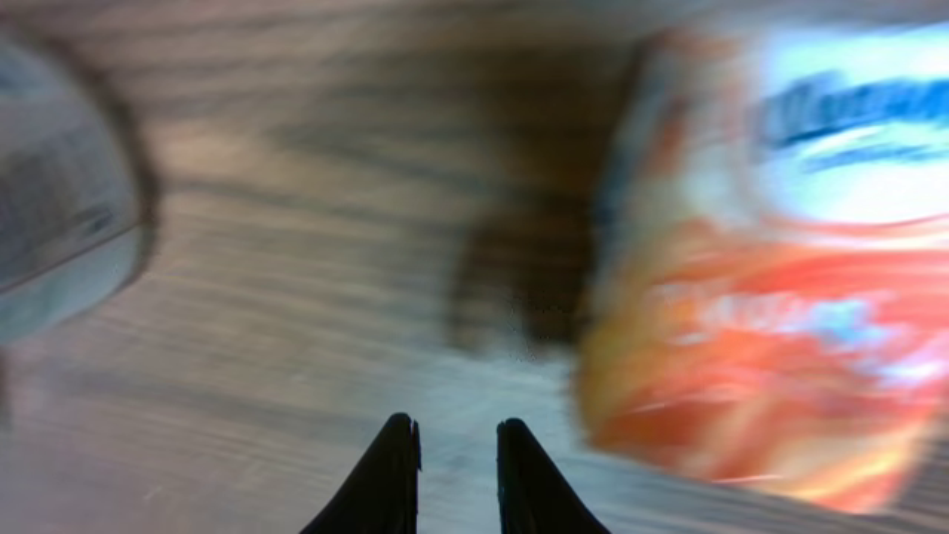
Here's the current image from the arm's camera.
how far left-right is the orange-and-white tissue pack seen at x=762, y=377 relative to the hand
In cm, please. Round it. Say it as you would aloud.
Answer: Right by six centimetres
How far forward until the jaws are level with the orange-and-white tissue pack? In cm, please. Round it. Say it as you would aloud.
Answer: One centimetre
